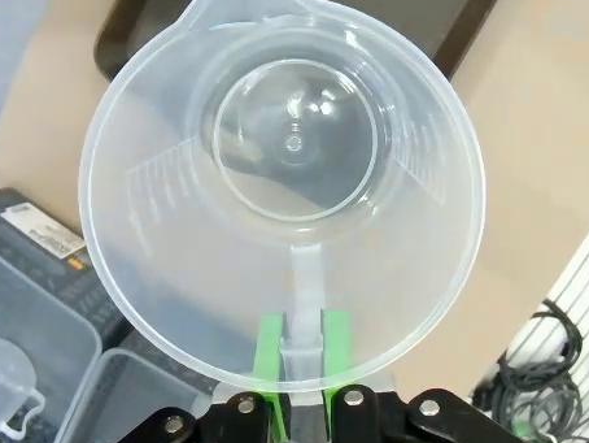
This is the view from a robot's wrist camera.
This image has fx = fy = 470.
If you stretched a string from the surface at (72, 356) straight to the surface at (527, 121), how long would it be?
Answer: approx. 55.1cm
If I drew a straight line from the surface at (301, 356) to the surface at (531, 144), how long would it be?
Answer: approx. 37.6cm
Is the separation between the surface at (516, 30) and the camera under 20cm?
Answer: no
How far is the surface at (527, 121) from me, looking through this camera?
Answer: approx. 40.1cm
Taking the surface at (247, 351) as the closer one, how much farther is the surface at (75, 356)?
Answer: approx. 36.7cm
Depth reading at the surface at (531, 144)?
Answer: approx. 40.7cm
Estimate the camera's range to the surface at (72, 356).
Answer: approx. 49.7cm
